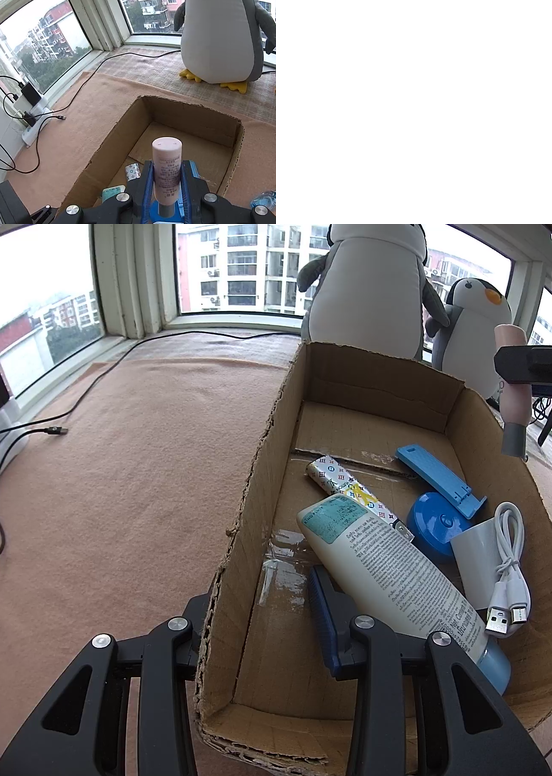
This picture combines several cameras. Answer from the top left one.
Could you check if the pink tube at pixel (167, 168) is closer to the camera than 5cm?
No

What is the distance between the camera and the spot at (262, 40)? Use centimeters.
23.0

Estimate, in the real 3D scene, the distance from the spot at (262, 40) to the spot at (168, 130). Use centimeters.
25.4

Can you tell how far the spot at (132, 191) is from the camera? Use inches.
3.4

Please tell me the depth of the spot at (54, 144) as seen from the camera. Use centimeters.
37.5

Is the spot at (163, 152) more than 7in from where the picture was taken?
No

